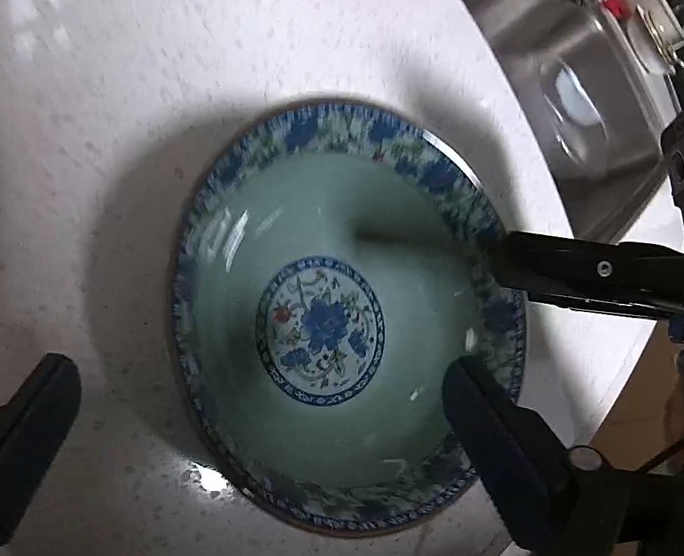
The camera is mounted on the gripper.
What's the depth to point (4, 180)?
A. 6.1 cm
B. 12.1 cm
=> B
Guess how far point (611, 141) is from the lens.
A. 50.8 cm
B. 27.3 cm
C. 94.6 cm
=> C
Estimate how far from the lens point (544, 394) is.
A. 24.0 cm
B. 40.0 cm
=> A
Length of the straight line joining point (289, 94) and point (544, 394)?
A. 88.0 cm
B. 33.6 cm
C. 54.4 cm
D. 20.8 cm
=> D
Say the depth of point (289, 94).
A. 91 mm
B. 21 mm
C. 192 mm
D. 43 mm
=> C
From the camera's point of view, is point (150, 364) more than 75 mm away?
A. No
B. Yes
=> B
